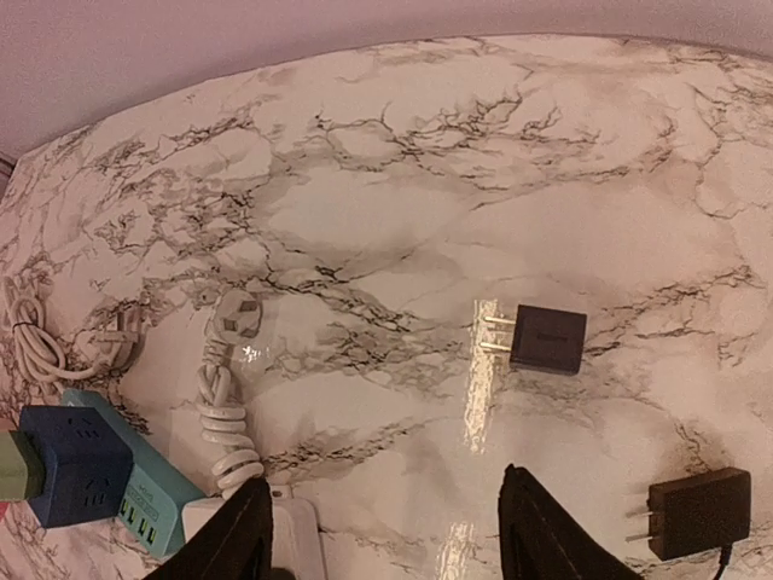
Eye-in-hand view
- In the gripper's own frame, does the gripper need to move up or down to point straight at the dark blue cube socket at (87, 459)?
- Move the gripper down.
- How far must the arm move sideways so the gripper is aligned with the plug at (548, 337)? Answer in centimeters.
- Something like 7.6 cm to the right.
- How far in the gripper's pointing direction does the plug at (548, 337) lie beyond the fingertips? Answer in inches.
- That'd be 3.4 in.
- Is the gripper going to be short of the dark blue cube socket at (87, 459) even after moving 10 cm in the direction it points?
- no
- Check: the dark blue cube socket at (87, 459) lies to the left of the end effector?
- yes
